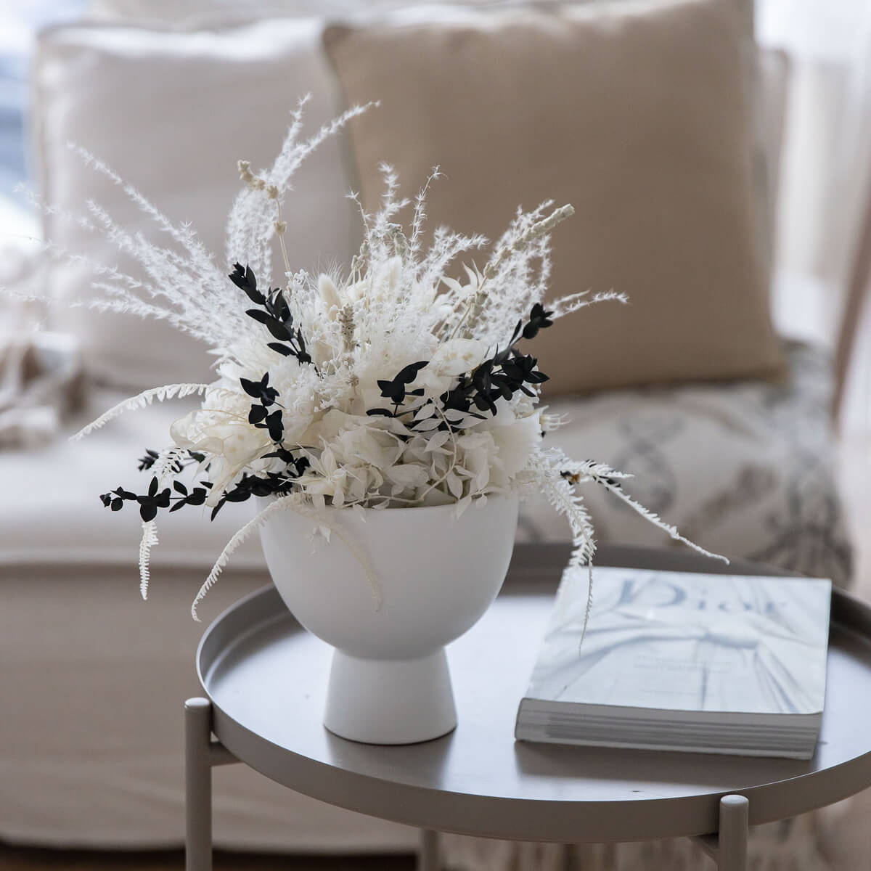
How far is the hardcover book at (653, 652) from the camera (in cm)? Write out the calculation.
Endpoints: (540, 652), (827, 670)
True size ≈ 18.0 cm
Size in the image = sqrt((827 - 540)^2 + (670 - 652)^2) = 288 px
Focal length ≈ 2450 px
Distance from the camera = focal length * true size / size in the image = 2450 * 18.0 / 288 = 153.1 cm
